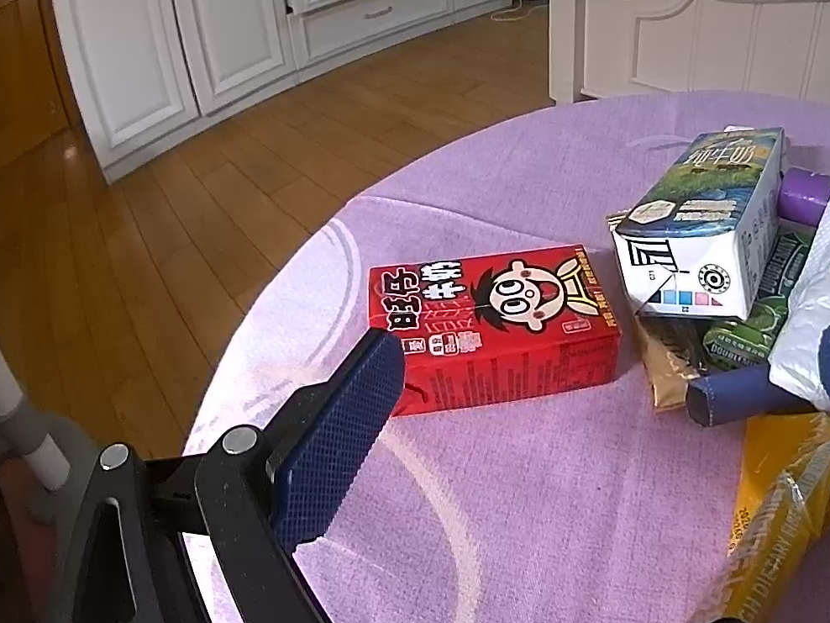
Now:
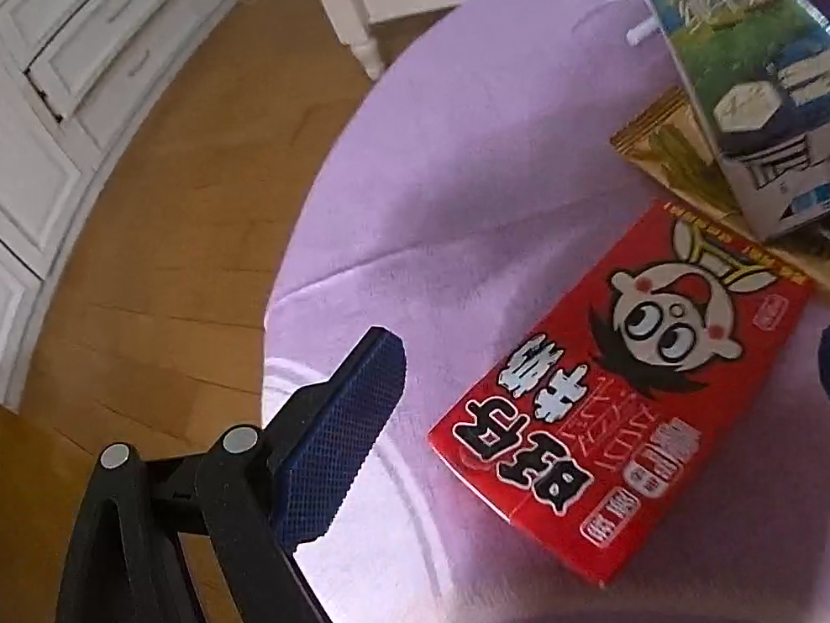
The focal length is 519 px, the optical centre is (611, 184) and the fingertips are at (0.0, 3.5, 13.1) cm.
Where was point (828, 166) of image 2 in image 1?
[689, 278]
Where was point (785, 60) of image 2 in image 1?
[698, 197]
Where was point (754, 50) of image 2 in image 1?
[692, 187]
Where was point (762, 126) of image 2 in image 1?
[645, 222]
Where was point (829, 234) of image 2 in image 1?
[687, 338]
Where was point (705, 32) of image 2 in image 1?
[686, 170]
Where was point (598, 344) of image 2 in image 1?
[478, 283]
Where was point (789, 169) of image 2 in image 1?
[658, 263]
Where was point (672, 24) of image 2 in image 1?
[679, 161]
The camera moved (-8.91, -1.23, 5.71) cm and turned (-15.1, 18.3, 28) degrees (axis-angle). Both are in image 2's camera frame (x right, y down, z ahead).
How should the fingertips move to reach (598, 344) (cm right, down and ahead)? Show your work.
In image 1: (478, 283)
Lens distortion: small
Without the rotation = (478, 283) rotated by (15.1, -18.3, -28) degrees = (331, 251)
Disparity in x = 331 − 598 = -267 px
Pixels from centre = 331 − 611 = -280 px
Depth = (focal length × move right − pixels from centre × move ahead) ÷ disparity = (519 × (-8.91) − (-280) × 5.71) ÷ (-267) = (-4624.29 − (-1598.8)) ÷ (-267) = -3025.49 ÷ (-267) = 11.3 cm
Right of the camera = (x − centre x) × depth ÷ focal length = (598 − 611) × 11.3 ÷ 519 = -0.3 cm
Down from the camera = (y − centre y) × depth ÷ focal length = (344 − 184) × 11.3 ÷ 519 = 3.5 cm
From the fingertips = (right, down, depth) − fingertips = (-0.3, 3.5, 11.3) − (0.0, 3.5, 13.1) = (-0.3, 0.0, -1.8) cm
Is that point where the fingertips would close? yes
